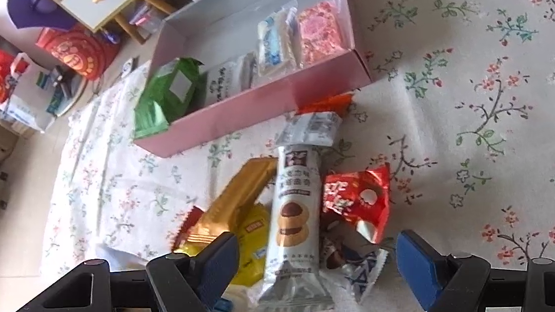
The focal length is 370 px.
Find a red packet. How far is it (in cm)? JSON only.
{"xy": [357, 197], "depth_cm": 22.0}
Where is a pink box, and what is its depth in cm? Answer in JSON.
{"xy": [213, 31], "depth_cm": 43.5}
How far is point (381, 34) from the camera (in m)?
0.31
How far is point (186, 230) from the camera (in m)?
0.27
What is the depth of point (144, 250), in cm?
32.9
